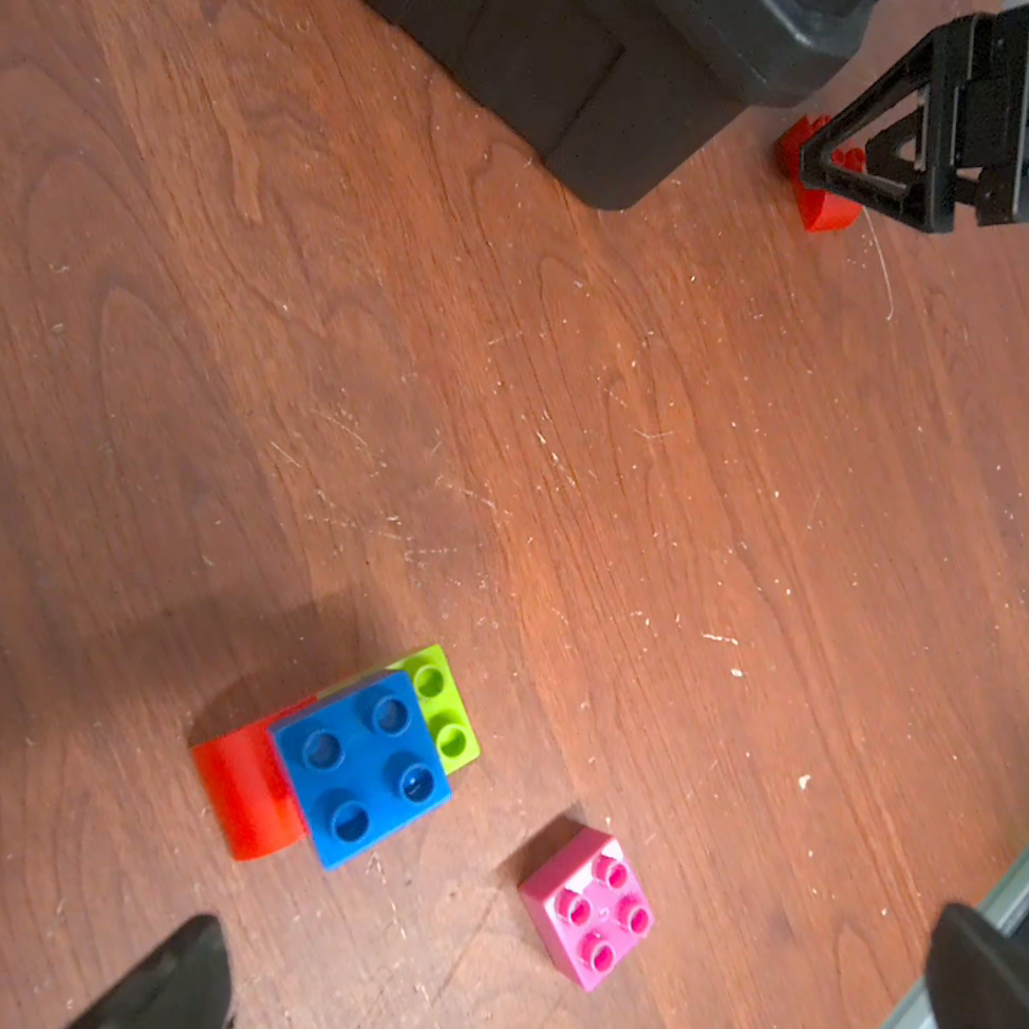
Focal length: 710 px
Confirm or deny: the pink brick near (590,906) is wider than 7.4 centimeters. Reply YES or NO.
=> NO
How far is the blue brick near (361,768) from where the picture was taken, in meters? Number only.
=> 0.162
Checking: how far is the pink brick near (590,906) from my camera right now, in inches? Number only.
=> 8.8
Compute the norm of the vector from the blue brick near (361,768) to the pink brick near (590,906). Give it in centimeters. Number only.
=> 10.2
